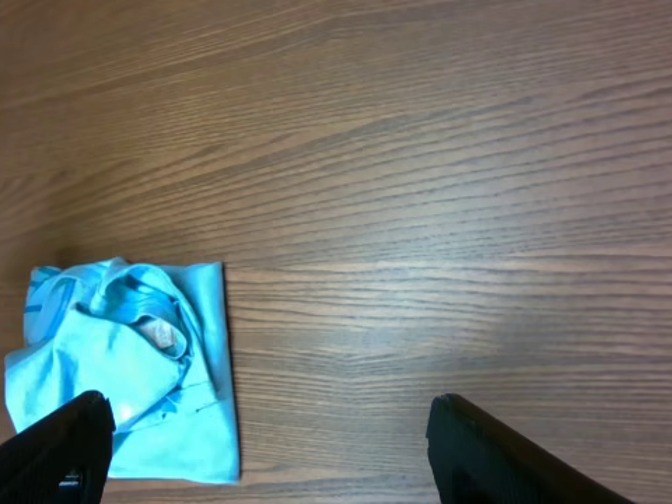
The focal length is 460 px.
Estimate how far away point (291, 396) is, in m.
0.377
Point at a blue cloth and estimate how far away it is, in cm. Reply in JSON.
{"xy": [125, 321], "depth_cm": 39.4}
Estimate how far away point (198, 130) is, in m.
0.440
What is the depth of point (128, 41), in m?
0.485
